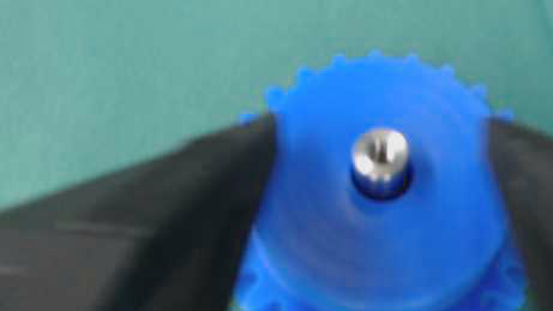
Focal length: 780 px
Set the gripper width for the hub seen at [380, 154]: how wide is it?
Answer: 1.2 cm
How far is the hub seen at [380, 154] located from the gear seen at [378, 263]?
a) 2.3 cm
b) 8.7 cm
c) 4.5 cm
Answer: a
